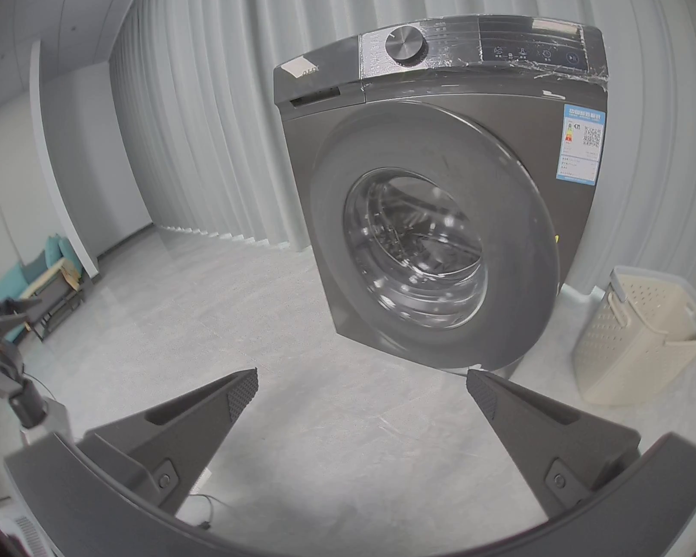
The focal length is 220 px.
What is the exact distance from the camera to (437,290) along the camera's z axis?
0.498 m

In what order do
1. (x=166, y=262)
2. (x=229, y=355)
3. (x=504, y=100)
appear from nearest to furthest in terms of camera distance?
(x=504, y=100) → (x=229, y=355) → (x=166, y=262)

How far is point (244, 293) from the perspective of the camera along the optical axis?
1158 mm

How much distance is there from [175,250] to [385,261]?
224.4 cm

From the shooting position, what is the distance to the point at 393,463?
1.566 feet

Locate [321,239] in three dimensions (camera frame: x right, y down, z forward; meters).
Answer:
(-0.068, -0.098, 0.563)

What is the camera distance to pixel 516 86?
0.185 metres

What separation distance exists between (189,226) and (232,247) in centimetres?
99.9

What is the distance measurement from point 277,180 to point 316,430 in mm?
1170

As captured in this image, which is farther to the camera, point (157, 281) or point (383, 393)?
point (157, 281)

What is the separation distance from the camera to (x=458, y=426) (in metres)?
0.514

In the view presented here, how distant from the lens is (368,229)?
513 mm

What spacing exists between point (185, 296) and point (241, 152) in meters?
0.952

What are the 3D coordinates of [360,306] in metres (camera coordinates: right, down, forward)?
(0.037, 0.081, 0.646)

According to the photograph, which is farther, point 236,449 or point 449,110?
point 236,449

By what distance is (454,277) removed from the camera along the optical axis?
1.637ft

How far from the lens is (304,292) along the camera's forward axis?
3.602 feet
